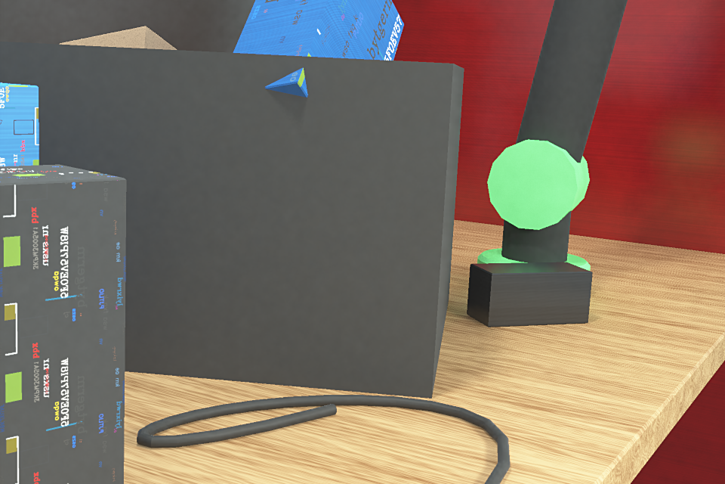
How far off is the block at [529, 293] from point [422, 330] in cm? Round it. 23 cm
Point [422, 330] and the block at [529, 293]: which is further from the camera? The block at [529, 293]
Along the optical axis, what's the offset from point [149, 480] to point [132, 341] in cm? Round it. 17 cm
